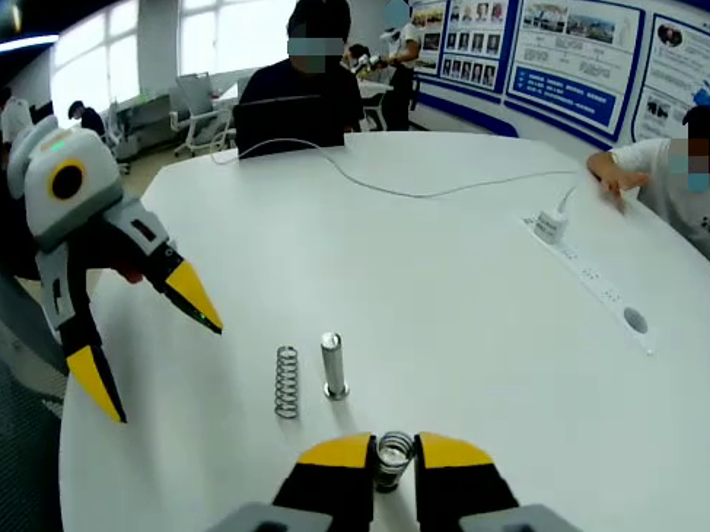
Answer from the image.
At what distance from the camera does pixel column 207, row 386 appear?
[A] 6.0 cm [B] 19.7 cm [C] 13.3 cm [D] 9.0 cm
[B] 19.7 cm
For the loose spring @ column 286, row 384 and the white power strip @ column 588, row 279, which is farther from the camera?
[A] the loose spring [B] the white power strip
[B] the white power strip
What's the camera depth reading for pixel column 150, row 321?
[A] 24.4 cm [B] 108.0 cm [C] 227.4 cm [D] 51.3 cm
[A] 24.4 cm
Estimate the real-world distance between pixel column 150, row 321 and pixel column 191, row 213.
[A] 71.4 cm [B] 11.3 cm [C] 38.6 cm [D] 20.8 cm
[D] 20.8 cm
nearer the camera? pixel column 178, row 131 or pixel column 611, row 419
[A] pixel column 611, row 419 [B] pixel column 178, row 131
[A] pixel column 611, row 419
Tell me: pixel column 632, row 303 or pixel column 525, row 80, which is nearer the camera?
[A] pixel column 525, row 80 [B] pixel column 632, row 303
[B] pixel column 632, row 303
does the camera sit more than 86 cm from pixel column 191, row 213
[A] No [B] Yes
[A] No
